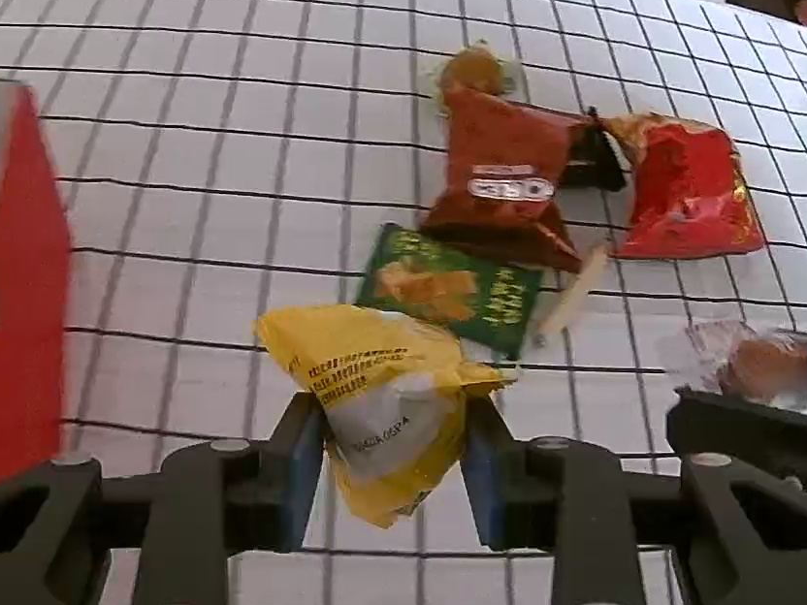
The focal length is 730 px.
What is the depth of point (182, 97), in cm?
42.2
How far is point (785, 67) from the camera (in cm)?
54.9
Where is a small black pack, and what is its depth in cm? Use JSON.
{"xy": [593, 164], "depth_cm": 40.3}
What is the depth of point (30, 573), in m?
0.063
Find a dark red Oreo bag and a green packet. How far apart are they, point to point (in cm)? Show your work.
Dark red Oreo bag: pixel (500, 183), depth ≈ 35.0 cm
Green packet: pixel (447, 295), depth ≈ 34.6 cm
Difference in the image plane ≈ 6.0 cm
Depth difference = 35.0 - 34.6 = 0.4 cm
Total distance = sqrt(difference in the image plane^2 + depth difference^2) = sqrt(6.0^2 + 0.4^2) = 6.0 cm
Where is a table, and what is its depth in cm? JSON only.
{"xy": [224, 47], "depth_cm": 45.6}
